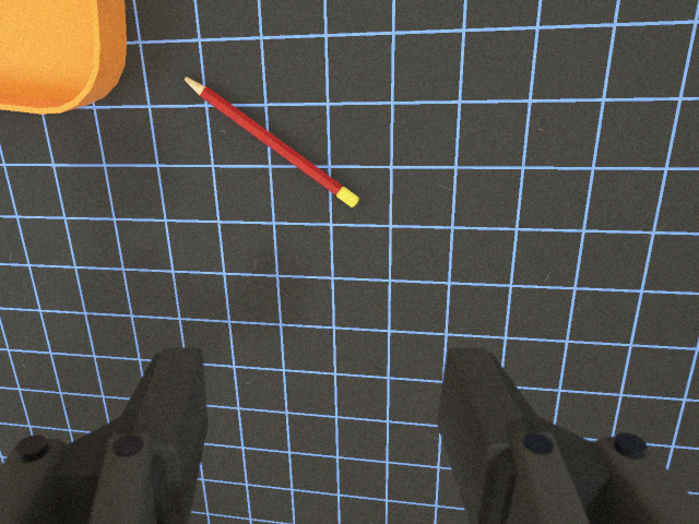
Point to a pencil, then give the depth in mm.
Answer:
[273, 142], 355 mm

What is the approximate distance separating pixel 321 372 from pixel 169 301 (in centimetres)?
12.1

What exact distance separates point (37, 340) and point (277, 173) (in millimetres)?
244

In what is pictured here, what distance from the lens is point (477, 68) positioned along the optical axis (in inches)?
13.09

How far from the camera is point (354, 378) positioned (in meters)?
0.424

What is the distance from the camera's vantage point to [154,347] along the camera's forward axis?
43.6 centimetres

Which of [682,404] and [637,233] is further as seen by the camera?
[682,404]

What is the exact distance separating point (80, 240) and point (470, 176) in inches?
10.62

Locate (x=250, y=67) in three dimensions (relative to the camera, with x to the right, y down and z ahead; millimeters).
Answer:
(-59, -115, 346)

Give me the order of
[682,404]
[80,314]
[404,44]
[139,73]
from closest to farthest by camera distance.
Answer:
1. [404,44]
2. [139,73]
3. [682,404]
4. [80,314]

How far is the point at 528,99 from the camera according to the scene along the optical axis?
1.102 ft

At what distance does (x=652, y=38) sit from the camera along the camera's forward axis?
1.041ft

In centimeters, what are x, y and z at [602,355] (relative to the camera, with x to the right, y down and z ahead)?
(16.2, 6.0, 39.2)

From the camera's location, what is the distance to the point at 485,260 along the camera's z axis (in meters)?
0.376

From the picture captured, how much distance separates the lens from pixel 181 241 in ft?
1.306

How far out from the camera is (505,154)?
349 mm

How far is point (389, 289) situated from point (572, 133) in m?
0.143

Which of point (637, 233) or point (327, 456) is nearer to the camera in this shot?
point (637, 233)
